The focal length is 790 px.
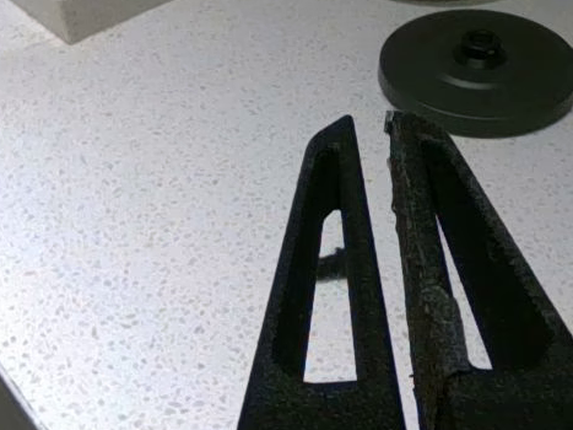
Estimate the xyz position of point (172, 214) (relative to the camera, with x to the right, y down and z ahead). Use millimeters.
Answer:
(-67, -1, 473)

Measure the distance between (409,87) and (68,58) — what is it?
0.848 feet

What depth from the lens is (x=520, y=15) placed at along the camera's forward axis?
2.013ft

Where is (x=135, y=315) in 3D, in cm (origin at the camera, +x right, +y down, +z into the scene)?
(-7.9, 5.2, 42.2)

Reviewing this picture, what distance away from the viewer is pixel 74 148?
524 millimetres

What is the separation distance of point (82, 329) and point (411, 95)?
10.14 inches

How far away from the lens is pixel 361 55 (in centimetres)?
57.8

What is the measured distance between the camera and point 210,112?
540 mm

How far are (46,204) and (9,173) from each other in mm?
43

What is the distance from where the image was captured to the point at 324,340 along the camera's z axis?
40.1 centimetres

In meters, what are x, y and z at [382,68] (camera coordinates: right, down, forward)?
(0.067, -0.103, 0.550)

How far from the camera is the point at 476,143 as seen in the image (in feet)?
1.667

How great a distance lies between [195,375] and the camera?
1.289 feet

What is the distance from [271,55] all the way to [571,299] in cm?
28.5

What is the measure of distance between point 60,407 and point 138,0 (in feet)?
1.184

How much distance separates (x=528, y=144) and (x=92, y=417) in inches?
12.04

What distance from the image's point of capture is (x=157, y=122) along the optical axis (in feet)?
1.764

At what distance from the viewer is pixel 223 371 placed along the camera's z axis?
0.393 m
